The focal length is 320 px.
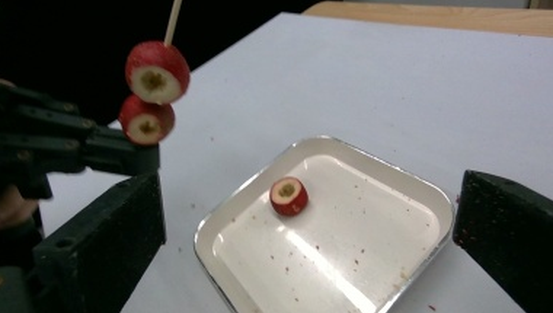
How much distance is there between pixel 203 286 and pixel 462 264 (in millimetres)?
178

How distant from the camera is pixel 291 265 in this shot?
0.726ft

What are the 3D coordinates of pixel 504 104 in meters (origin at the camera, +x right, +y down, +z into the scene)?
(0.193, -0.044, 0.265)

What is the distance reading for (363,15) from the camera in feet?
1.710

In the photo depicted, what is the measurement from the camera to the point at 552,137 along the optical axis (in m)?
0.227

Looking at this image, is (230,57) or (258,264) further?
(230,57)

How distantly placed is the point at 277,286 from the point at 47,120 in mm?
178

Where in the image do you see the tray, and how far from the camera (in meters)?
(379, 307), 0.183 meters

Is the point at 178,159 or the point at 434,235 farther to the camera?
the point at 178,159

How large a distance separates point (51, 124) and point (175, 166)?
0.181 meters

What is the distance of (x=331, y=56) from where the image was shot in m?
0.428

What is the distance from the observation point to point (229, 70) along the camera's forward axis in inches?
20.02

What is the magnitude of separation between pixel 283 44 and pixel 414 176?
0.362m

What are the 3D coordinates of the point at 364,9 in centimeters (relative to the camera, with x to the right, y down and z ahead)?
(14.9, -24.9, 53.6)

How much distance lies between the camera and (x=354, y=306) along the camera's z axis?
18.8 centimetres

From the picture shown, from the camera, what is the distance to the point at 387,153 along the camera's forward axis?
0.883ft

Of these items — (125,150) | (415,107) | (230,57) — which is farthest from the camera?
(230,57)

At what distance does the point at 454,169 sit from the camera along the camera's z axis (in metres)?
0.236
